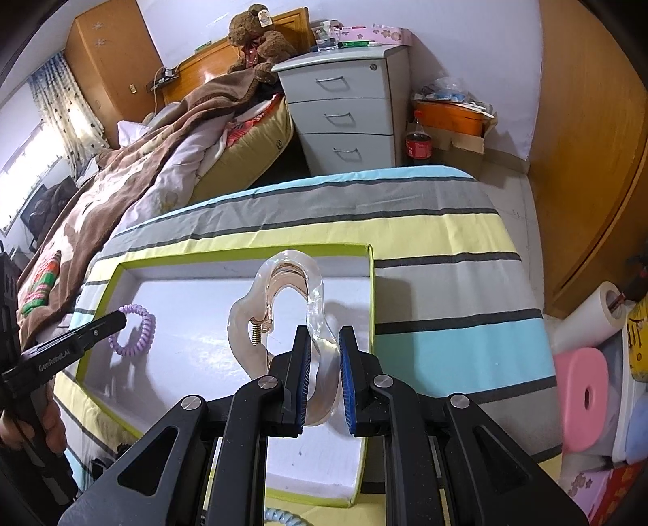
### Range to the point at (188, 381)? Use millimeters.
approx. 157 millimeters

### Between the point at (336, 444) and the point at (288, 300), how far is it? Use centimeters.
approx. 10.5 centimeters

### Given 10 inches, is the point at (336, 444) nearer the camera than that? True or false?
true

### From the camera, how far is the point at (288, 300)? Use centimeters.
approx. 18.0 centimeters

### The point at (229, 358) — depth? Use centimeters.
approx. 16.3 centimeters

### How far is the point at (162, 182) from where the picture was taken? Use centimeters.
approx. 52.1 centimeters

